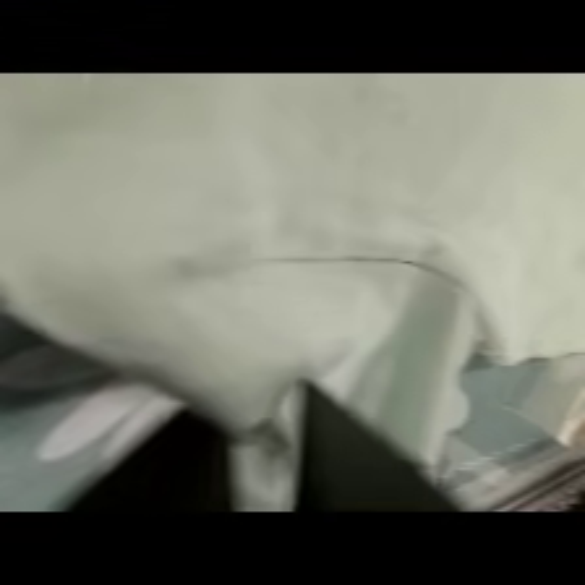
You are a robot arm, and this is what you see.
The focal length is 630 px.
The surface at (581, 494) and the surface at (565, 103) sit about 19.3 in from each other.
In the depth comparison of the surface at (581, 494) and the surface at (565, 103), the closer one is the surface at (565, 103).
